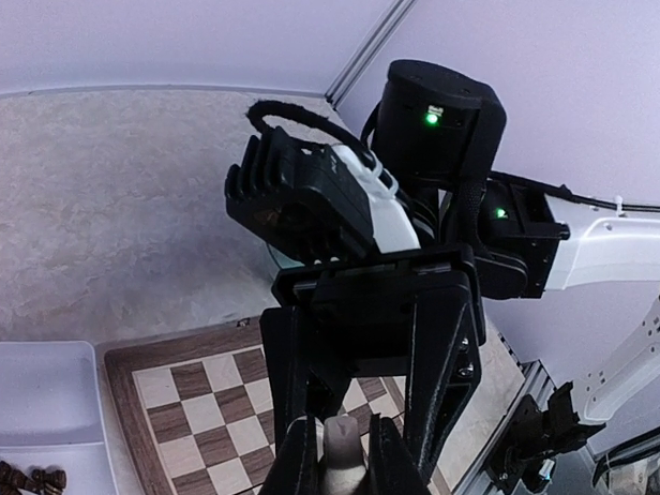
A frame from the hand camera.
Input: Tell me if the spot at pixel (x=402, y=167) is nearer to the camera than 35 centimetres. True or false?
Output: True.
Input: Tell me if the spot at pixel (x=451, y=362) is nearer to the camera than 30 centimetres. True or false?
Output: True.
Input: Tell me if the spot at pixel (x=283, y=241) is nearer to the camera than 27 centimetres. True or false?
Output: True.
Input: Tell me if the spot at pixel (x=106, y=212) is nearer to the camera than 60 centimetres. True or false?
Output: True.
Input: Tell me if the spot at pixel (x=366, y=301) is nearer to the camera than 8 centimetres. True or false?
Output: False.
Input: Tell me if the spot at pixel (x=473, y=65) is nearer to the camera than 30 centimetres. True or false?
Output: False.
